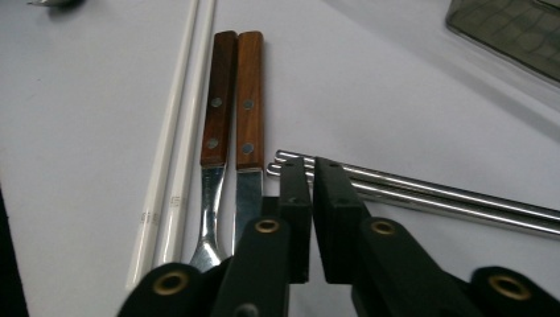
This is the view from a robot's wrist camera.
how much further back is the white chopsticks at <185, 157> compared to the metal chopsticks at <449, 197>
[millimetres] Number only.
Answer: 27
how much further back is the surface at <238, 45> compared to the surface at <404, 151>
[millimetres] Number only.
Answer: 44
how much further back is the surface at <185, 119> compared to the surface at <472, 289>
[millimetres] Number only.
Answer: 108
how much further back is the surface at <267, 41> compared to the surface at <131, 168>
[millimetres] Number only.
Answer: 35
